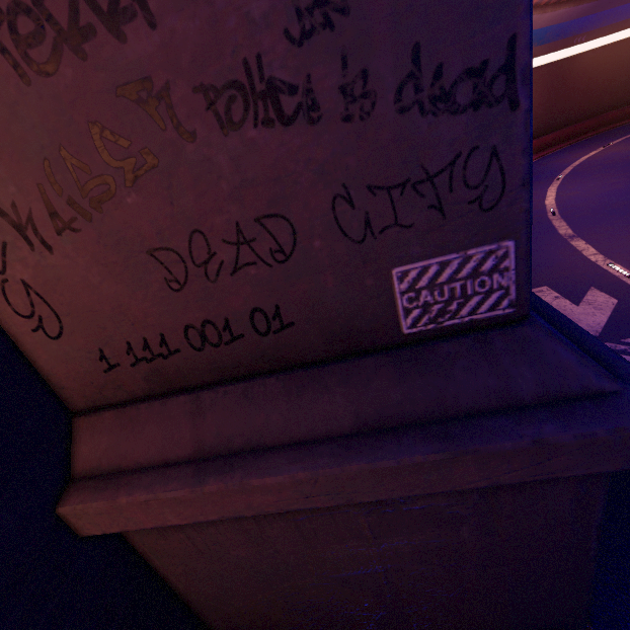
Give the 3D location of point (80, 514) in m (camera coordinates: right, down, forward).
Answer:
(-2.23, 1.89, 3.06)

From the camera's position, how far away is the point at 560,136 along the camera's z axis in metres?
34.9

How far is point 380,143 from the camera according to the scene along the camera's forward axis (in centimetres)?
215

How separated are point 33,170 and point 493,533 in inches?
202

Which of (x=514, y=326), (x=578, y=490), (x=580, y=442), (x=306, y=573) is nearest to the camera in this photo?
(x=580, y=442)

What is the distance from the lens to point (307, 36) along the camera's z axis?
1.93 metres

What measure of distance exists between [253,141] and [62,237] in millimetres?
1732

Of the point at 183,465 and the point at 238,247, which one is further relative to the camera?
the point at 183,465

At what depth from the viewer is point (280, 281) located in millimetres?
2635

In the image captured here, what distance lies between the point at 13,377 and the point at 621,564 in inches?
316

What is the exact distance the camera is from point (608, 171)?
21624 mm

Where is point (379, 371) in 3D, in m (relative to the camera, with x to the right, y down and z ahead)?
(0.56, 0.49, 2.83)

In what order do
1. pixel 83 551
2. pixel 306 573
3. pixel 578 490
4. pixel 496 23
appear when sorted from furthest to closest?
1. pixel 306 573
2. pixel 83 551
3. pixel 578 490
4. pixel 496 23

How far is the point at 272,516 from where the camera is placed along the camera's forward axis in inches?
132

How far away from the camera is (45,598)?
2.83 metres

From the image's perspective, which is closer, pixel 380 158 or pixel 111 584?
pixel 380 158

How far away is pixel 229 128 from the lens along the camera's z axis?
216 cm

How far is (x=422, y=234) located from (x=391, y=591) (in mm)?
4212

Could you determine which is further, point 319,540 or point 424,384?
point 319,540

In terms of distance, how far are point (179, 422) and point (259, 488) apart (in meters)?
1.04

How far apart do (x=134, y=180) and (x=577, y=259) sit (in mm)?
15516

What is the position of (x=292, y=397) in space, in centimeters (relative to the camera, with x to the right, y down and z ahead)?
(-21, 75, 295)

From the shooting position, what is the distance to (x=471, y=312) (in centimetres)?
266
